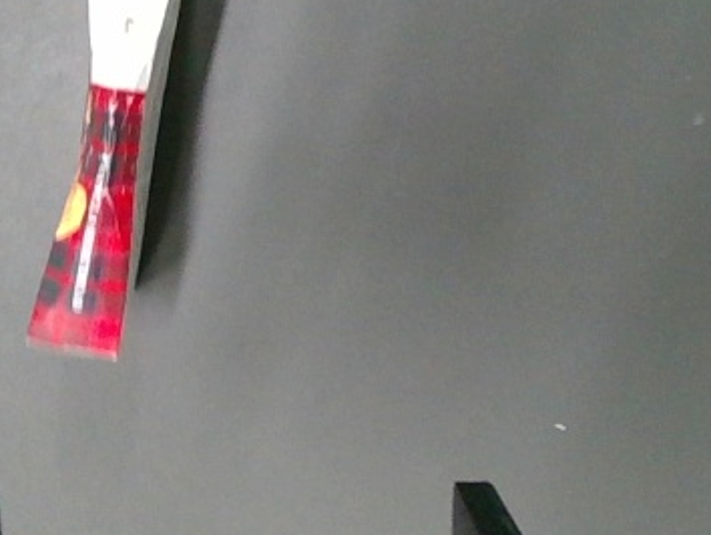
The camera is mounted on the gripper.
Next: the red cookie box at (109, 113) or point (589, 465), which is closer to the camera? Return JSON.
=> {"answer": "red cookie box at (109, 113)"}
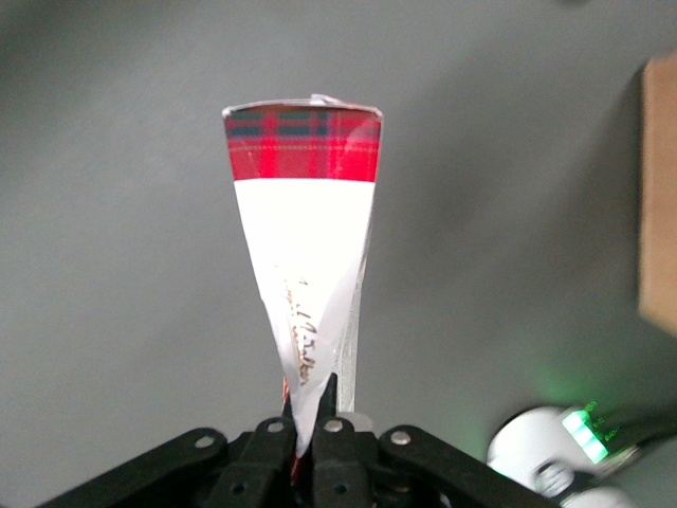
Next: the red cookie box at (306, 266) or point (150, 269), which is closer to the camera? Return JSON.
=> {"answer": "red cookie box at (306, 266)"}
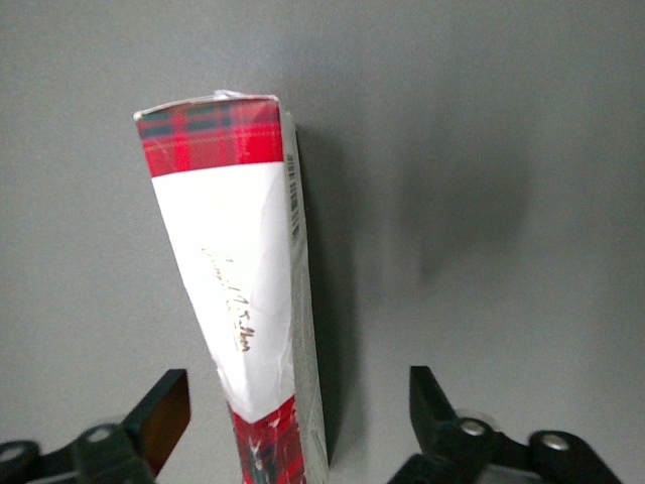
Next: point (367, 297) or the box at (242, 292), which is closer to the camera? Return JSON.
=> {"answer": "box at (242, 292)"}
